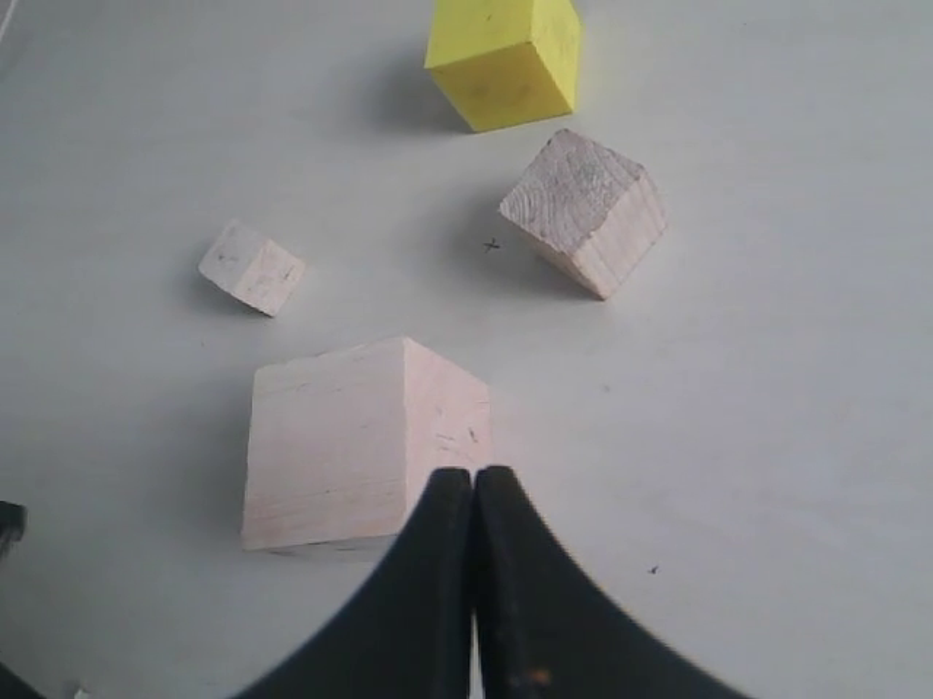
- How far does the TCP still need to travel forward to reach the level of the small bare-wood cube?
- 30.3 centimeters.
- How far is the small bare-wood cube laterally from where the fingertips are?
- 12.1 centimeters to the left.
